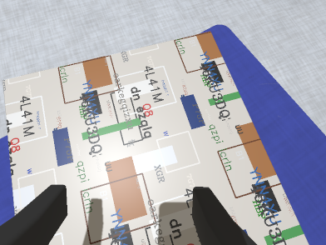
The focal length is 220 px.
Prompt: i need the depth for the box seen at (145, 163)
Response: The box seen at (145, 163) sits about 0.179 m away.

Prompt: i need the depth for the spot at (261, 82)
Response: The spot at (261, 82) sits about 0.303 m away.

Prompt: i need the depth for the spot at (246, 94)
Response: The spot at (246, 94) sits about 0.295 m away.

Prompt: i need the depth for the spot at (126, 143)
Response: The spot at (126, 143) sits about 0.183 m away.

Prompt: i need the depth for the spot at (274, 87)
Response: The spot at (274, 87) sits about 0.302 m away.

